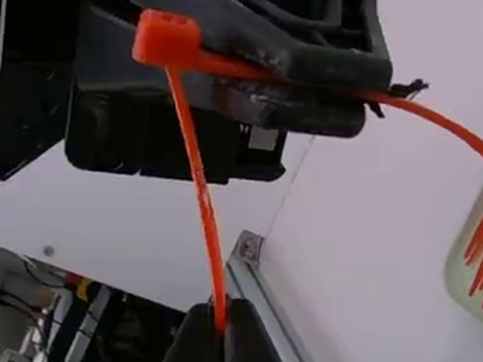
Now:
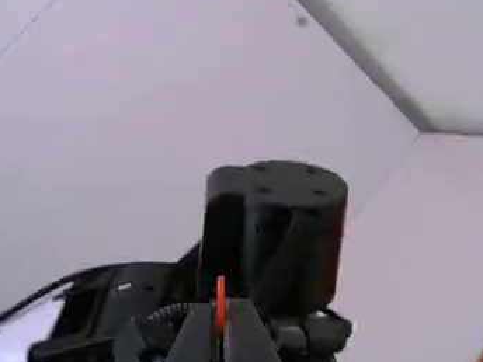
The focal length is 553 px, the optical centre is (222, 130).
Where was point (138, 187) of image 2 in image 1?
hidden
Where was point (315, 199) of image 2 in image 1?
moved
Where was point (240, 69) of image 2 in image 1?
out of view
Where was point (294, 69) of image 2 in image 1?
out of view
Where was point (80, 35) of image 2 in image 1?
out of view
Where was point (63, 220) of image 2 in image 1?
hidden
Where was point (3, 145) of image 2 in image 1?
out of view
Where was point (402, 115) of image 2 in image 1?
out of view
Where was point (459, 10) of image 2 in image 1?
out of view
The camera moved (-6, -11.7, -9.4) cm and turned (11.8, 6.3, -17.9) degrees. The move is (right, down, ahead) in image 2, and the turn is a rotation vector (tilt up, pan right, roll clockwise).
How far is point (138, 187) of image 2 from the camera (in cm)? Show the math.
Match in image 1: hidden, so can't triangulate
Estimated depth ≈ 87.1 cm
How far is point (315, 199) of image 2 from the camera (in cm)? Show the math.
Match in image 1: it moved, so can't triangulate
Estimated depth ≈ 24.9 cm
